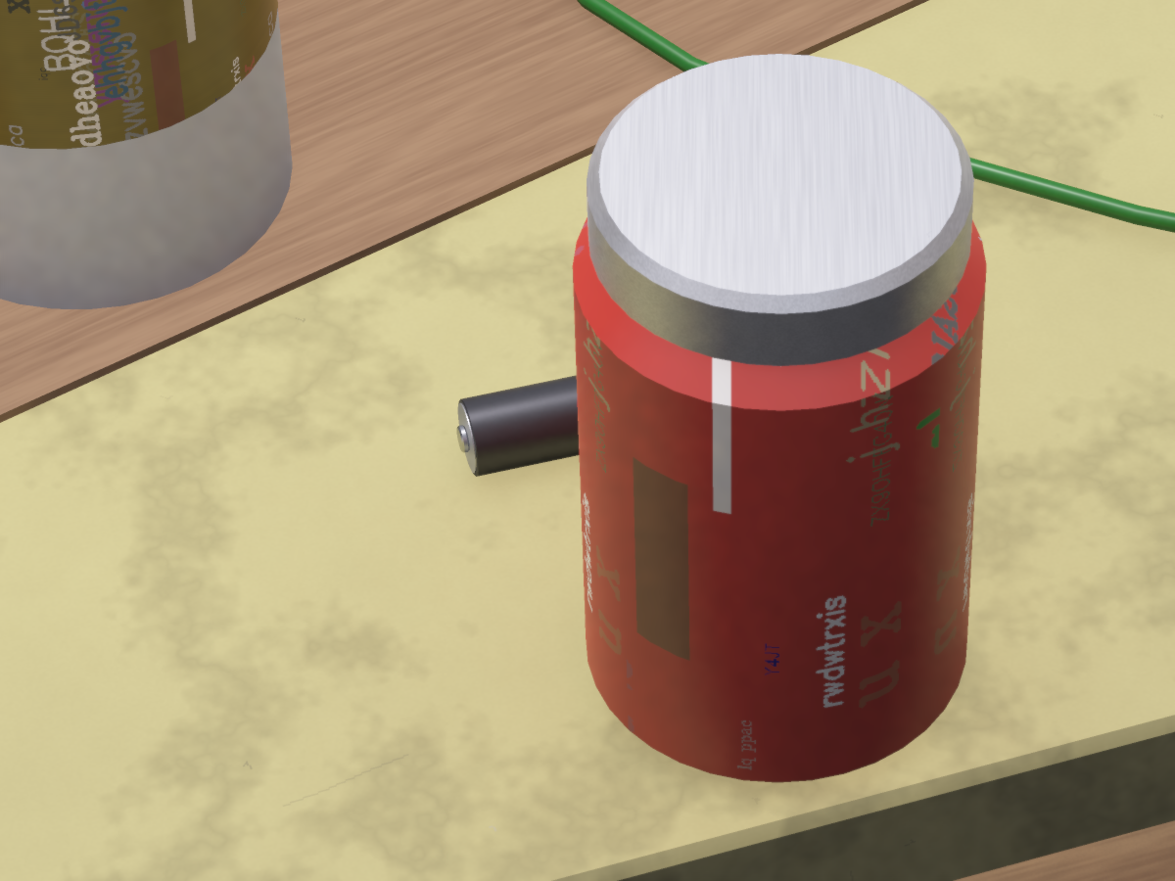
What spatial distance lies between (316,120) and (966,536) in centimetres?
19.7

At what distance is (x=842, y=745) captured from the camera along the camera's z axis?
76.4 cm

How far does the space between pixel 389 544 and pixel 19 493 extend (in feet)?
0.226

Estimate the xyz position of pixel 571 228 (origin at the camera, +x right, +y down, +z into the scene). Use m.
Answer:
(-0.003, -0.040, 0.875)

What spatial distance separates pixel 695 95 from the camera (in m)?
0.728

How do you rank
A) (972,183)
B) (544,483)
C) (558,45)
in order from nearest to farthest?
(972,183) < (544,483) < (558,45)

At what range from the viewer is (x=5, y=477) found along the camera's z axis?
832 millimetres

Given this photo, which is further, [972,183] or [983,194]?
[983,194]

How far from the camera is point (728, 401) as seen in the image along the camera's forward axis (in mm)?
707

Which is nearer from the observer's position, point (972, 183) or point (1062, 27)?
point (972, 183)

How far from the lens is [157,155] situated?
2.750ft

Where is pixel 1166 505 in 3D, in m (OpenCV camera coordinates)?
(0.103, 0.012, 0.820)

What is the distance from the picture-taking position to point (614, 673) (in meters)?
0.772

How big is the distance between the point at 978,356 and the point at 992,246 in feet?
0.460

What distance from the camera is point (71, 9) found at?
2.654ft

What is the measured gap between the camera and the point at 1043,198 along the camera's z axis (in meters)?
0.875

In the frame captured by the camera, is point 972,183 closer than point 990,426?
Yes

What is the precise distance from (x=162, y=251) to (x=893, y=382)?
194 millimetres

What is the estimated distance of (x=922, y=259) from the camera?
2.301ft

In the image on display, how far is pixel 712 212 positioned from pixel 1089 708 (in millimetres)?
130

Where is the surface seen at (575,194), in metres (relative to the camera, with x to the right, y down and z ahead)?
(-0.002, -0.047, 0.882)

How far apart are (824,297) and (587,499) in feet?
0.246

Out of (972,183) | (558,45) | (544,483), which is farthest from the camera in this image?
(558,45)
